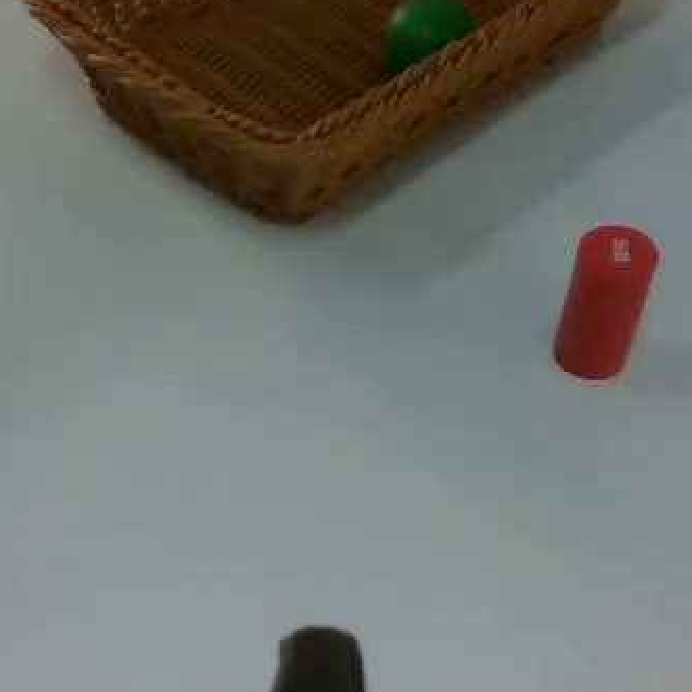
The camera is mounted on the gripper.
Q1. Looking at the red cylinder, how wide is it? Measure in meters. A rough figure will do. Tell me briefly.
A1. 0.03 m

Q2. distance from camera to the red cylinder? Measure in meters. A rough figure will do. Tell me briefly.
A2. It's 0.47 m away.

Q3. How far is the green ball from where the picture was taken? Measure in meters. A rough figure will do. Tell me briefly.
A3. It's 0.59 m away.

